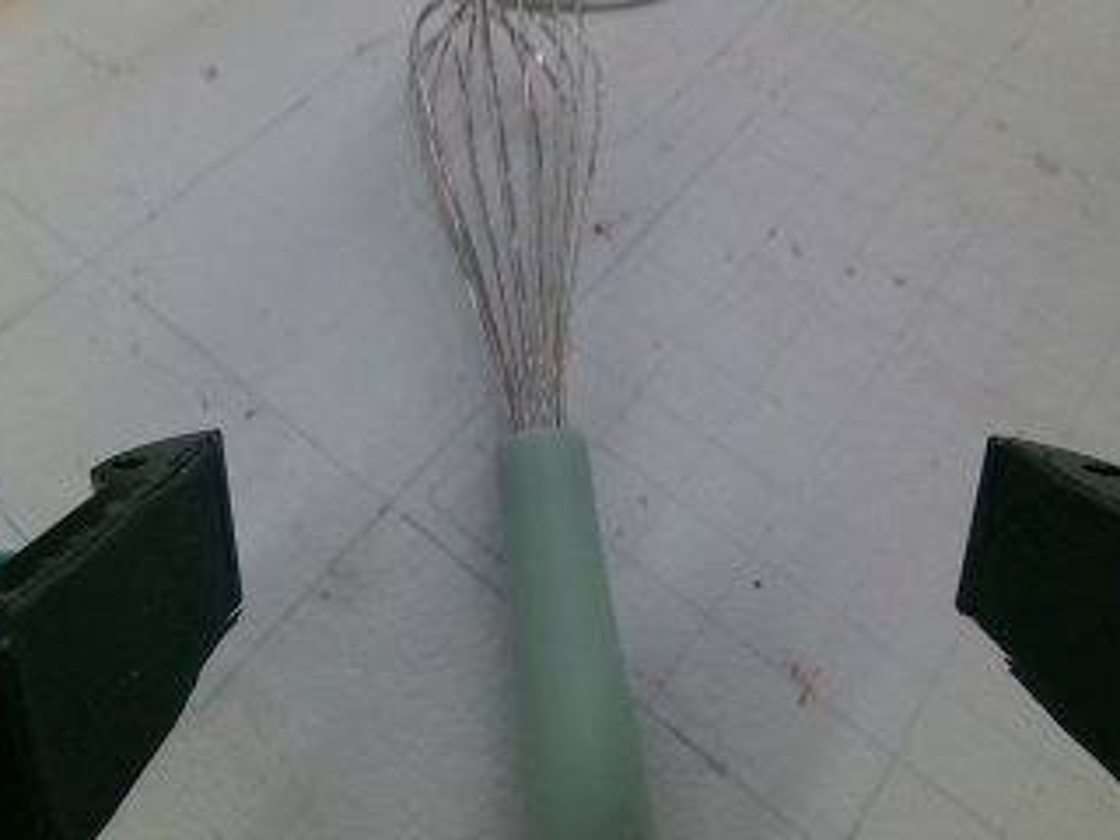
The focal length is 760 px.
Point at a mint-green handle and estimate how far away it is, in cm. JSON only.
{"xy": [579, 743], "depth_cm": 14.9}
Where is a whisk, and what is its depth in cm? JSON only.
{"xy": [502, 68], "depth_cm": 27.0}
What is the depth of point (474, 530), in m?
0.190
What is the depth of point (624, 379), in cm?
20.9
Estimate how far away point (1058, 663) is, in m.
0.081
